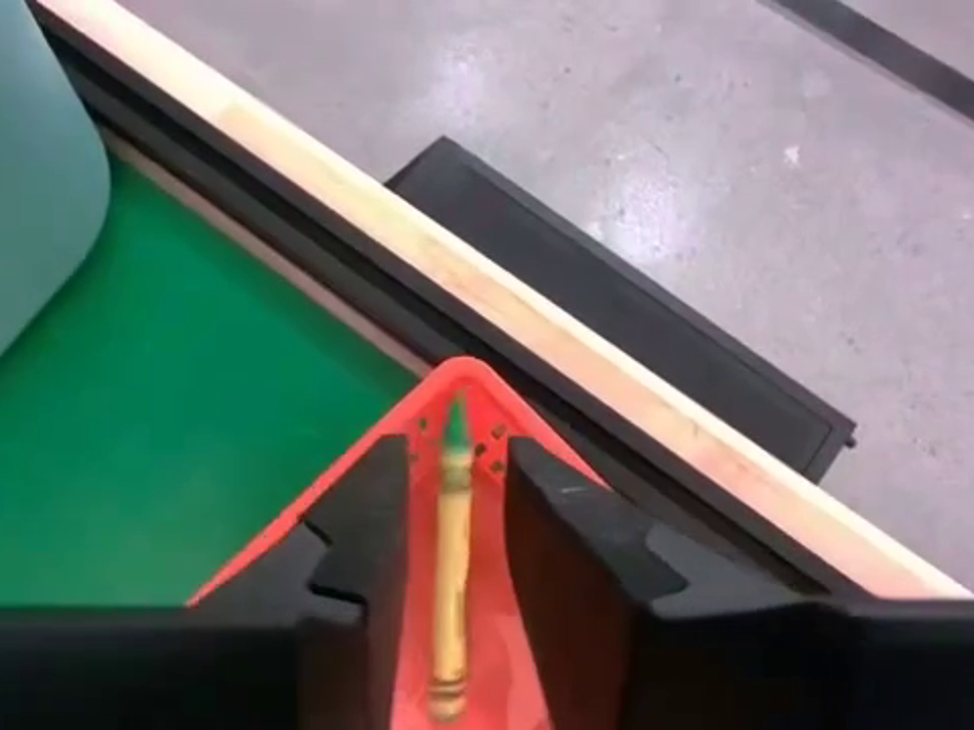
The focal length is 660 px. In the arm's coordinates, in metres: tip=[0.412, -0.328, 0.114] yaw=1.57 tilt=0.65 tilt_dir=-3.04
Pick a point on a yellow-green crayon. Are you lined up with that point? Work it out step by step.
Yellow-green crayon: pixel (457, 449)
Going straight down, the gripper lands at: (460, 512)
Error right in the picture ≈ -0.001 m
Error up in the picture ≈ 0.012 m
Picture right, in the arm's axes = (cos(yaw), sin(yaw)) = (cos(1.57), sin(1.57)) = (0.001, 1.000)
Picture up, in the arm's axes = (-sin(yaw), cos(yaw)) = (-1.000, 0.001)
Move = error right · picture right + error up · picture up = -0.001 · (0.001, 1.000) + 0.012 · (-1.000, 0.001) = (-0.012, -0.001) m
Goal = tip + move = (0.412, -0.328) + (-0.012, -0.001) = (0.400, -0.329) m
Length of the move = √((-0.012)² + (-0.001)²) = 0.012 m
Lined up (within 0.02 m)? 0.012 < 0.02, so yes
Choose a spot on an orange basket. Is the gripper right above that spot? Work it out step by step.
Orange basket: pixel (494, 416)
Going straight down, the gripper lands at: (460, 512)
Error right in the picture ≈ 0.008 m
Error up in the picture ≈ 0.019 m
Picture right, in the arm's axes = (cos(yaw), sin(yaw)) = (cos(1.57), sin(1.57)) = (0.001, 1.000)
Picture up, in the arm's axes = (-sin(yaw), cos(yaw)) = (-1.000, 0.001)
Move = error right · picture right + error up · picture up = 0.008 · (0.001, 1.000) + 0.019 · (-1.000, 0.001) = (-0.019, 0.008) m
Goal = tip + move = (0.412, -0.328) + (-0.019, 0.008) = (0.393, -0.320) m
Length of the move = √((-0.019)² + 0.008²) = 0.021 m
Lined up (within 0.02 m)? 0.021 ≥ 0.02, so no
